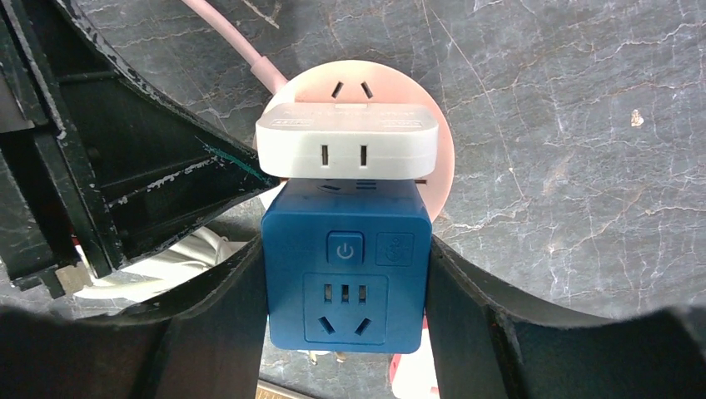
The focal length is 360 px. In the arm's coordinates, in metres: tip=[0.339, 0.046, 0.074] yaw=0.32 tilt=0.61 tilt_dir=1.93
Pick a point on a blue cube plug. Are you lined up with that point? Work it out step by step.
Blue cube plug: at (346, 228)
Going straight down, the gripper lands at: (347, 241)
Offset right in the image ≈ 0.000 m
Offset up in the image ≈ 0.014 m
Image right, in the arm's axes = (cos(yaw), sin(yaw)) = (cos(0.32), sin(0.32)) = (0.949, 0.315)
Image up, in the arm's axes = (-sin(yaw), cos(yaw)) = (-0.315, 0.949)
Move = offset right × image right + offset up × image up = 0.000 × (0.949, 0.315) + 0.014 × (-0.315, 0.949) = (-0.004, 0.013) m
New position = tip + move = (0.339, 0.046) + (-0.004, 0.013) = (0.335, 0.059) m
Distance to move = √((-0.004)² + 0.013²) = 0.014 m
Lined up (within 0.02 m)? 0.014 < 0.02, so yes
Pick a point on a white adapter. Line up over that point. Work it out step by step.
White adapter: at (325, 140)
Going straight down, the gripper lands at: (347, 241)
Offset right in the image ≈ -0.007 m
Offset up in the image ≈ 0.043 m
Image right, in the arm's axes = (cos(yaw), sin(yaw)) = (cos(0.32), sin(0.32)) = (0.949, 0.315)
Image up, in the arm's axes = (-sin(yaw), cos(yaw)) = (-0.315, 0.949)
Move = offset right × image right + offset up × image up = -0.007 × (0.949, 0.315) + 0.043 × (-0.315, 0.949) = (-0.020, 0.039) m
New position = tip + move = (0.339, 0.046) + (-0.020, 0.039) = (0.319, 0.085) m
Distance to move = √((-0.020)² + 0.039²) = 0.044 m
Lined up to begin with (within 0.02 m)? 0.044 ≥ 0.02, so no
